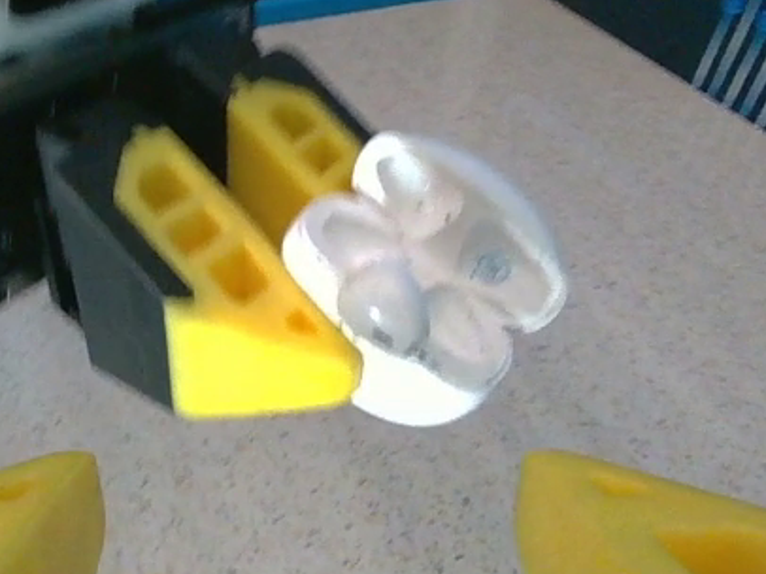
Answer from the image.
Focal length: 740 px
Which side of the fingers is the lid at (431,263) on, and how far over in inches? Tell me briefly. I'd say 0.9 in right.
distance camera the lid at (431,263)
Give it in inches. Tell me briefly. Somewhere near 5.6 in.
